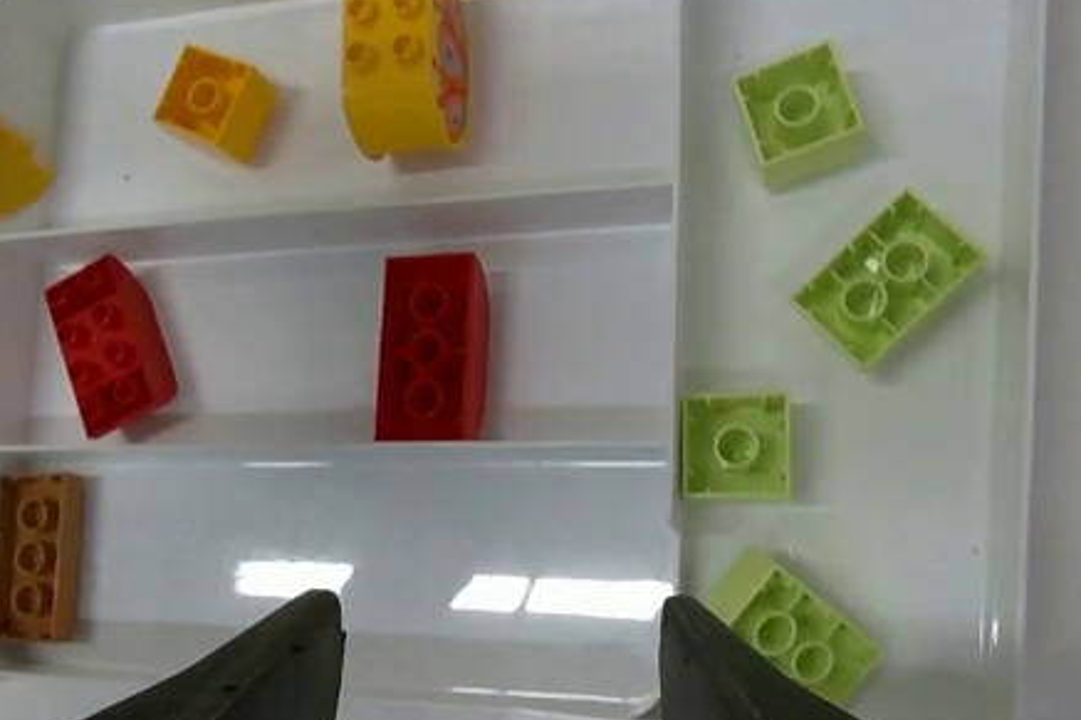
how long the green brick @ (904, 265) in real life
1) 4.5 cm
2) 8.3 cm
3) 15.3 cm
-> 1)
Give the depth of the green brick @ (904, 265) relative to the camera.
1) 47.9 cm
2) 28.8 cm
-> 2)
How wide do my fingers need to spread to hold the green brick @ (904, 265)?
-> 3.1 cm
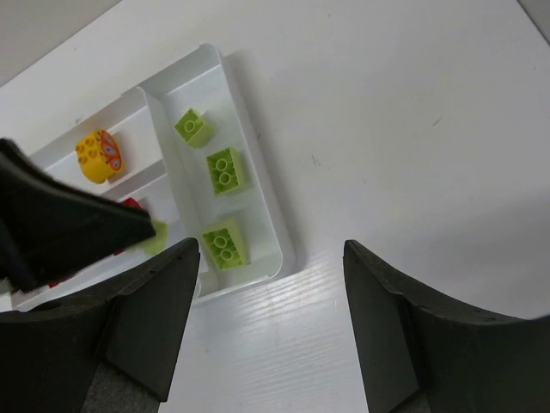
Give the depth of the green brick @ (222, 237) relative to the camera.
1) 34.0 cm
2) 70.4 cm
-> 1)
